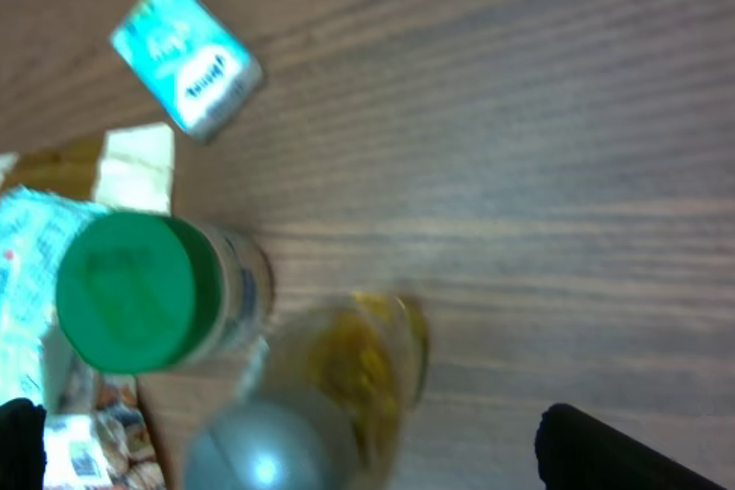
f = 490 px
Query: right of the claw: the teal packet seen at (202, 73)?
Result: No.
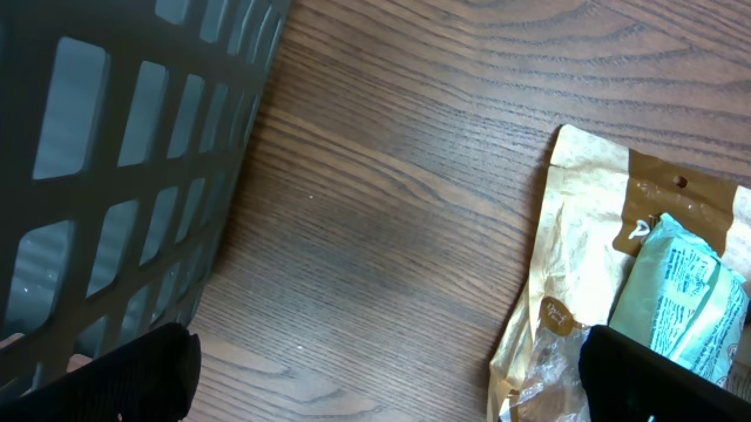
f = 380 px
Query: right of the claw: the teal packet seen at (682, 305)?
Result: Yes.
